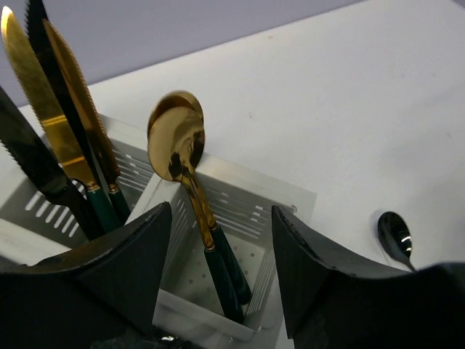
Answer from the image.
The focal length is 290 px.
Question: Give me the side offset to the gold spoon at x=176, y=134, measured from the fingertips. A rough figure will do. Tell me briefly.
Answer: Approximately 0.03 m to the left.

Question: How far does the hand have to reach forward to get level with the gold spoon at x=176, y=134? A rough figure will do. Tell me briefly.
Answer: Approx. 0.04 m.

